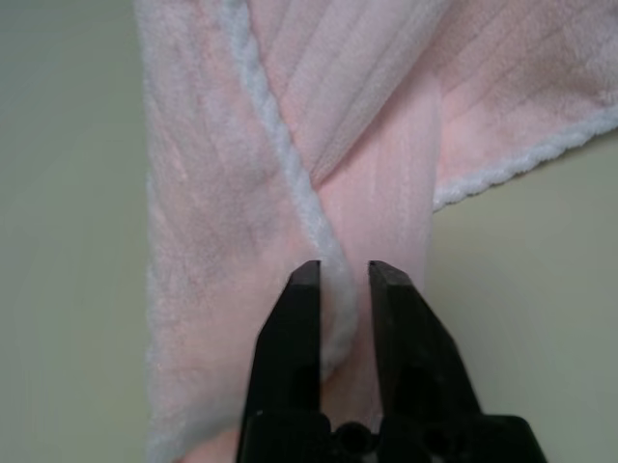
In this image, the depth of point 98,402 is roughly one hundred seventy-seven millimetres.
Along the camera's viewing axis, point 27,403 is one hundred ninety millimetres out.
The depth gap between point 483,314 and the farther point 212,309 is forty-six millimetres.
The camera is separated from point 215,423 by one hundred seventy-five millimetres.
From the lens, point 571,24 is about one hundred thirty-five millimetres away.
